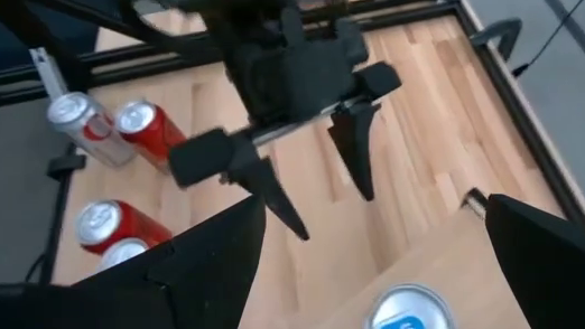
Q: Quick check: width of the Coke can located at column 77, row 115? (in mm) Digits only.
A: 63
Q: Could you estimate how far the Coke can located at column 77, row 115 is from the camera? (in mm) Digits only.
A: 496
